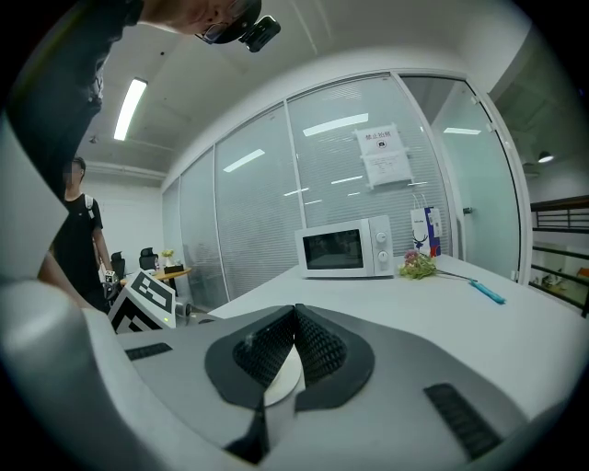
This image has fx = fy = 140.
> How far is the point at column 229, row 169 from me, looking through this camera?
From where the picture was taken, the point at column 229, row 169 is about 141.8 centimetres away.
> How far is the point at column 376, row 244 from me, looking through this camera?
From where the picture was taken, the point at column 376, row 244 is about 48.7 centimetres away.
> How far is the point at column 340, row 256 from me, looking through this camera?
From where the picture was taken, the point at column 340, row 256 is about 58.3 centimetres away.
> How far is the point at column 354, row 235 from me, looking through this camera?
From where the picture was taken, the point at column 354, row 235 is about 54.1 centimetres away.
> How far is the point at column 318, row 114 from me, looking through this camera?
From where the picture was taken, the point at column 318, row 114 is about 96.6 centimetres away.
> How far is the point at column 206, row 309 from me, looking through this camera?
From where the picture was taken, the point at column 206, row 309 is about 184.0 centimetres away.
